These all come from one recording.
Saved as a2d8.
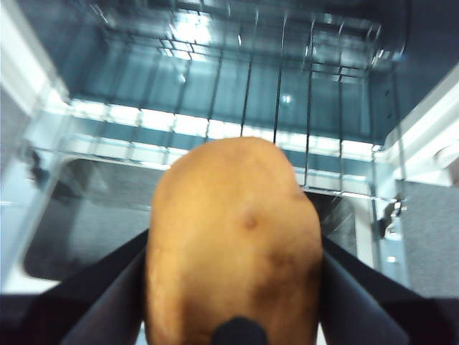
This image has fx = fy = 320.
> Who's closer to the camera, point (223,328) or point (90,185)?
point (223,328)
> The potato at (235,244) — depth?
8.1 centimetres
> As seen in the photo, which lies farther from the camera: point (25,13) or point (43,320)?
point (25,13)
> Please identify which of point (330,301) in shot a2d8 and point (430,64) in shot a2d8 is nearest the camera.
point (330,301) in shot a2d8
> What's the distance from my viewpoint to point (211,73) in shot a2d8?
30.7 centimetres
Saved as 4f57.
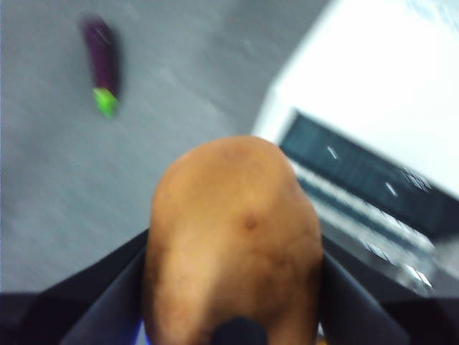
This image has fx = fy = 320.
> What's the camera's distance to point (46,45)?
51.7 centimetres
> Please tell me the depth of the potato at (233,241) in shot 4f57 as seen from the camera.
8.1 centimetres
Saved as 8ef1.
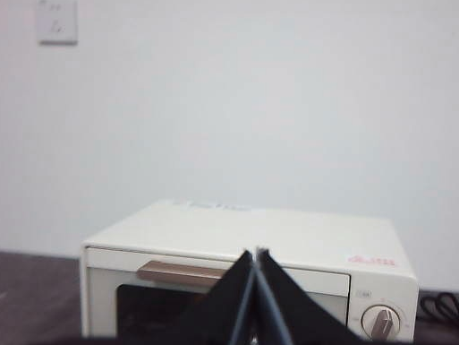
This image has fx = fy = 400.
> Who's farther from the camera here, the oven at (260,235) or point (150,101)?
point (150,101)
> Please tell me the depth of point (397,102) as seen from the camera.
75.4 centimetres
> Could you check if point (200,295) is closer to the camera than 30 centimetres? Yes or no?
no
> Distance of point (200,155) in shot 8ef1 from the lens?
84.9 centimetres
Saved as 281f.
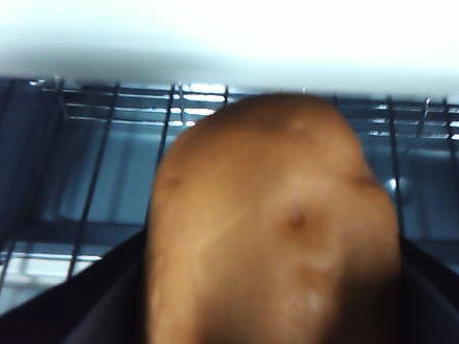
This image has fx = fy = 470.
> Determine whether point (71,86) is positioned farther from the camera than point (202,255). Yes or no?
yes
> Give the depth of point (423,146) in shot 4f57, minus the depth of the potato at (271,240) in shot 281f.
20.9 centimetres
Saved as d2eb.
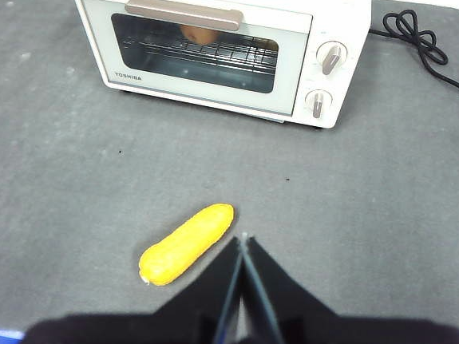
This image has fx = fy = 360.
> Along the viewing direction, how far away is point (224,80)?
51.9 centimetres
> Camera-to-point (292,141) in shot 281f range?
9.1 centimetres
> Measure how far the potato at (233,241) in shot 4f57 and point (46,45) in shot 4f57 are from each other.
57.2 centimetres
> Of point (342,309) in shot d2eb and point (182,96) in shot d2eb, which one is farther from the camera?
point (182,96) in shot d2eb
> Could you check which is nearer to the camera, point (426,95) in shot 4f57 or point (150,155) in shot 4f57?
point (426,95) in shot 4f57
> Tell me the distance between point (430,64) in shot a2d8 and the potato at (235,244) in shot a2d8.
20.6 centimetres
